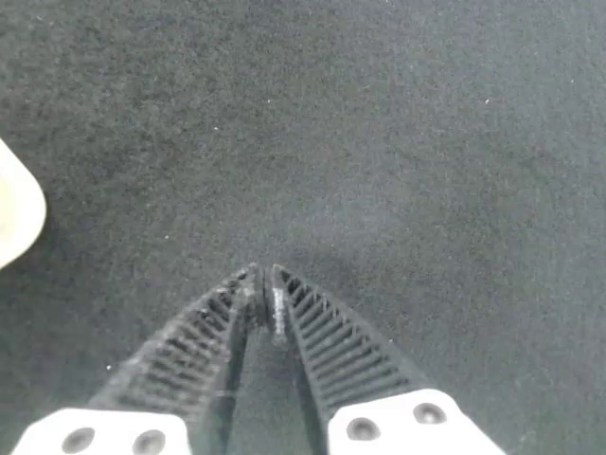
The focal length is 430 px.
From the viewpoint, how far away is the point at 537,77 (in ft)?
0.629

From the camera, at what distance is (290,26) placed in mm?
173

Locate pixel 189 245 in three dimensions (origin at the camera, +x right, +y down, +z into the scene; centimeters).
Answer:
(-3.8, 0.8, 15.0)

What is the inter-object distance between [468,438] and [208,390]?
0.152 ft

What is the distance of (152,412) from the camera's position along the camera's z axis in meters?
0.076

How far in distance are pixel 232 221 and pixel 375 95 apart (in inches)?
3.06

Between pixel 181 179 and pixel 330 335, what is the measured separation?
0.084 m

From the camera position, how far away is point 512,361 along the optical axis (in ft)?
0.543

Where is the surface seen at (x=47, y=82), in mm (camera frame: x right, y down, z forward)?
(-87, -48, 150)

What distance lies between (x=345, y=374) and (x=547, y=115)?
0.163m

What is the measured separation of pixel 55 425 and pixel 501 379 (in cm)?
15.2

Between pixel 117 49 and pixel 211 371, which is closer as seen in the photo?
pixel 211 371

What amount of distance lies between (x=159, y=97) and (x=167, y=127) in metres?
0.012

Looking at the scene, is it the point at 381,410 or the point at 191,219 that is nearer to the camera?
the point at 381,410

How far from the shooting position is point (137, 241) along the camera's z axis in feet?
0.481

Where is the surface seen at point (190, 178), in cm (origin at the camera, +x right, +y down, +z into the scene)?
(-3.8, -1.5, 15.4)

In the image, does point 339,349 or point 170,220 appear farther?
point 170,220

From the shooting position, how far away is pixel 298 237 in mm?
158

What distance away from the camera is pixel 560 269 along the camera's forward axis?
0.176 meters

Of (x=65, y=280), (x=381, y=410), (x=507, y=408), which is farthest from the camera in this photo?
(x=507, y=408)

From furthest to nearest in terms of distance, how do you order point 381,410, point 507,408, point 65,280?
point 507,408 → point 65,280 → point 381,410

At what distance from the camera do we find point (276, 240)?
6.14 inches

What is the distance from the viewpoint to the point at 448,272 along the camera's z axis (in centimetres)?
16.7
